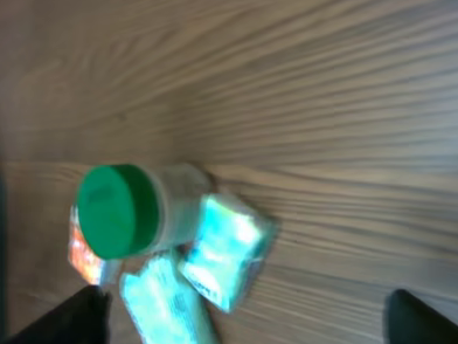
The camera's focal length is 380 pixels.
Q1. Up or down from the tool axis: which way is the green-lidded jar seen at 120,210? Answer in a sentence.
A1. It's down.

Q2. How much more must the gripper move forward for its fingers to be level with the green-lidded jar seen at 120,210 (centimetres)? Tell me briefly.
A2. 14.0 cm along the approach axis.

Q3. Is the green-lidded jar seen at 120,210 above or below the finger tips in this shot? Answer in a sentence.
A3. The green-lidded jar seen at 120,210 appears above the finger tips in the shot.

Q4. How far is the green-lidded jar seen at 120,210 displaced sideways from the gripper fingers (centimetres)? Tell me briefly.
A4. About 8.9 cm to the left, I think.

